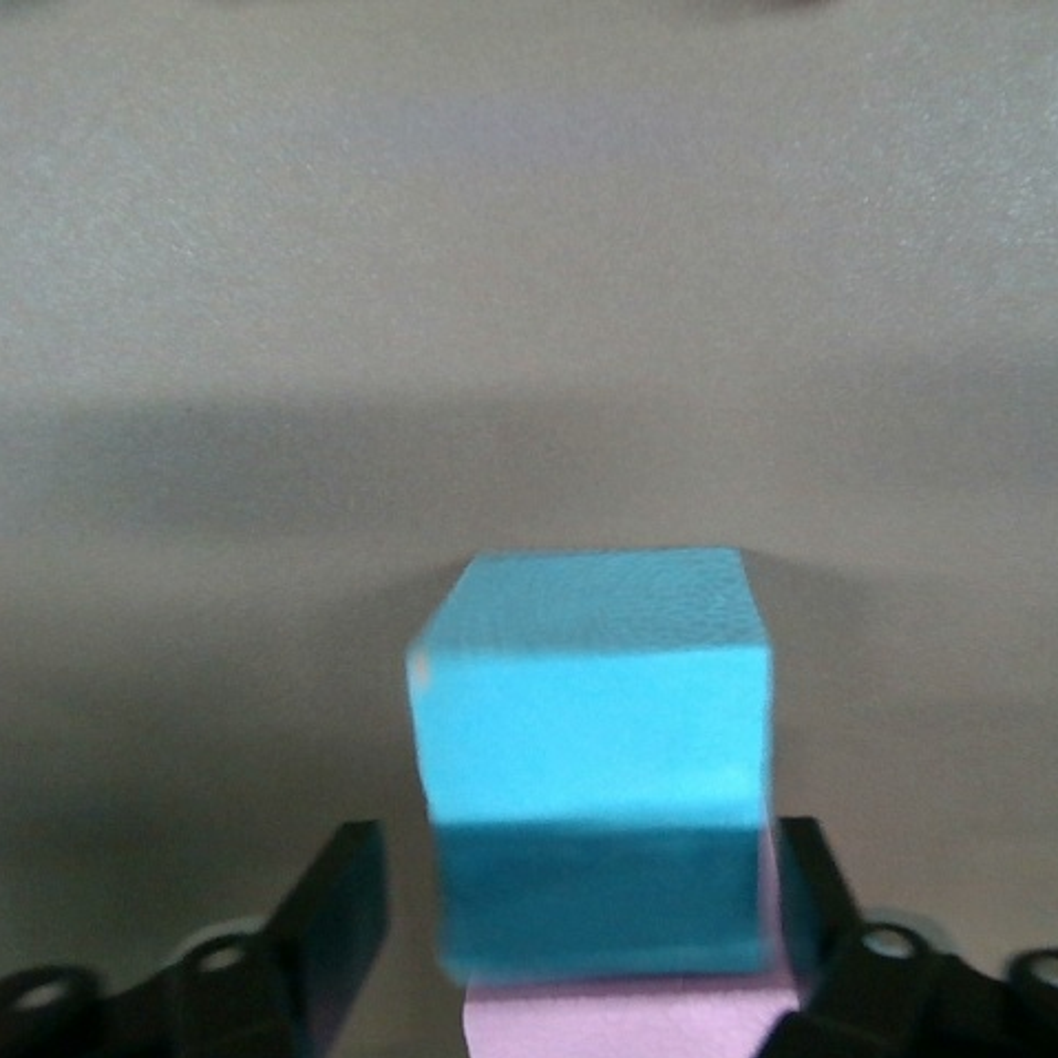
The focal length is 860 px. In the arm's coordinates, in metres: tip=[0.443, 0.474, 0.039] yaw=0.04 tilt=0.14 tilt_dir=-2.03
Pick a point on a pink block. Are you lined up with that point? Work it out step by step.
Pink block: pixel (701, 1017)
Going straight down, the gripper lands at: (582, 844)
Offset right in the image ≈ 0.023 m
Offset up in the image ≈ -0.017 m
Image right, in the arm's axes = (cos(yaw), sin(yaw)) = (cos(0.04), sin(0.04)) = (0.999, 0.040)
Image up, in the arm's axes = (-sin(yaw), cos(yaw)) = (-0.040, 0.999)
Move = offset right · image right + offset up · image up = 0.023 · (0.999, 0.040) + (-0.017) · (-0.040, 0.999) = (0.024, -0.016) m
New position = tip + move = (0.443, 0.474) + (0.024, -0.016) = (0.467, 0.458) m
Distance to move = √(0.024² + (-0.016)²) = 0.029 m
Lined up (within 0.02 m)? 0.029 ≥ 0.02, so no
